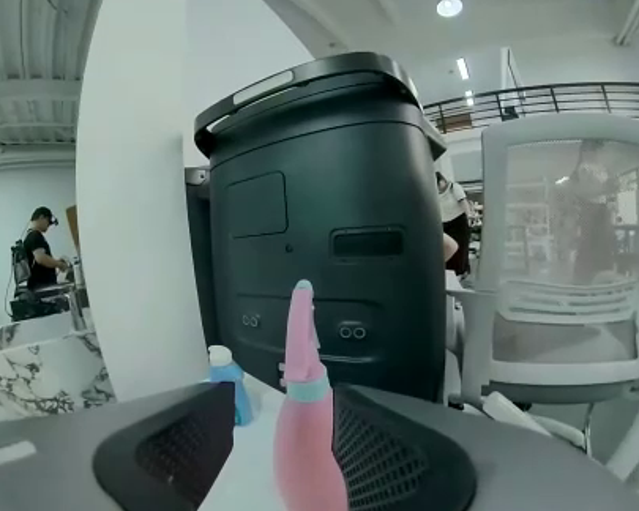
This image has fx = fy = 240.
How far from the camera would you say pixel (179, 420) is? 5.3 centimetres.
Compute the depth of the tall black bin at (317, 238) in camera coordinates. 43.4 centimetres.
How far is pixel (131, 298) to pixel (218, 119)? 41.4 centimetres.
